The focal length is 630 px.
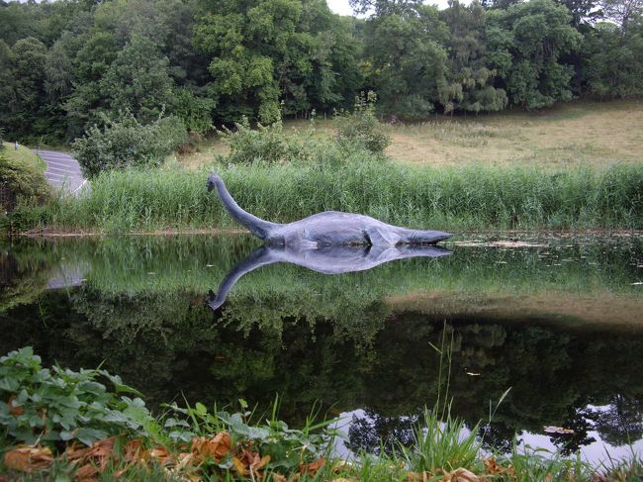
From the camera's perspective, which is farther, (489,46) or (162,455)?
(489,46)

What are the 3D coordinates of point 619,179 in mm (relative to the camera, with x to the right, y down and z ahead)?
(6771, -1392, 14312)

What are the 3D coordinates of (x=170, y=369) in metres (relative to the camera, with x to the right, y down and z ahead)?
(-1.06, 0.90, 4.42)

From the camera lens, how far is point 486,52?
163ft

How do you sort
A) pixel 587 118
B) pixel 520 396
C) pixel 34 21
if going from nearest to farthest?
1. pixel 520 396
2. pixel 587 118
3. pixel 34 21

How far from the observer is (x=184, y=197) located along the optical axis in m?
15.1

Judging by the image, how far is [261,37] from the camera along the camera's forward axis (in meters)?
46.0

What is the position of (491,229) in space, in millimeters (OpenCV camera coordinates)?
(3805, -266, 14141)

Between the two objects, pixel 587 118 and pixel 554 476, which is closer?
pixel 554 476

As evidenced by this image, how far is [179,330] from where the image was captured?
5.61 metres

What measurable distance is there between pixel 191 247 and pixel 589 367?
8.62 metres

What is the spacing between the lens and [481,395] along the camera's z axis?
391 centimetres

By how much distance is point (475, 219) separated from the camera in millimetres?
14234

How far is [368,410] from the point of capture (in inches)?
147

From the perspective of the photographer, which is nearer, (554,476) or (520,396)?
(554,476)

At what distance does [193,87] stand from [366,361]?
4384 centimetres

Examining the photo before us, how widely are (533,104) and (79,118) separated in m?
33.8

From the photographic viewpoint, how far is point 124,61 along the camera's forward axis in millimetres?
41438

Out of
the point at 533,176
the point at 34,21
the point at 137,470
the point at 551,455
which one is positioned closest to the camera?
the point at 137,470

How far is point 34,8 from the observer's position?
62.8 metres

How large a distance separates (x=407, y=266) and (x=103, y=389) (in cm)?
670

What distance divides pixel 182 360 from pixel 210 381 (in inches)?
21.7

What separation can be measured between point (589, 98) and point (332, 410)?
55212 millimetres
